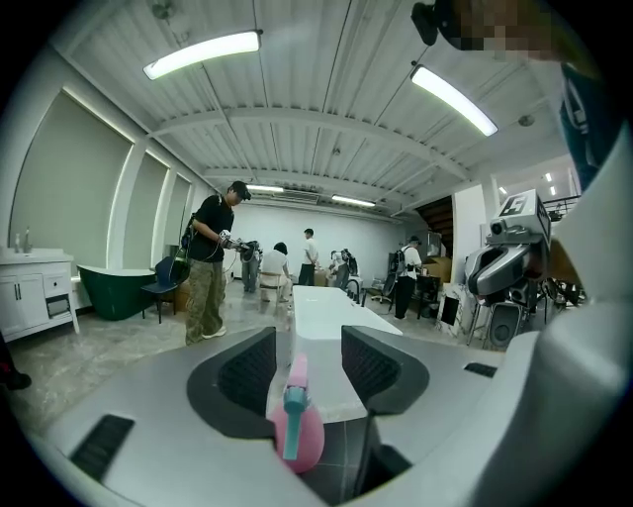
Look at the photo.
**Say which is more distant from the camera: the spot at 397,230 or the spot at 270,187. Answer in a sentence.**
The spot at 397,230 sits farther back.

**Say which is more distant from the camera: the spot at 407,137 or the spot at 226,300. Answer in a sentence.**
The spot at 226,300 sits farther back.

**Say which is more distant from the camera: the spot at 331,380 or the spot at 400,269. Answer in a sentence.**
The spot at 400,269 sits farther back.

**How far away does the spot at 305,127 sit from the point where this was shot? (Unit: metres) No need to be exact. Tell me briefly.**
About 1.9 m.

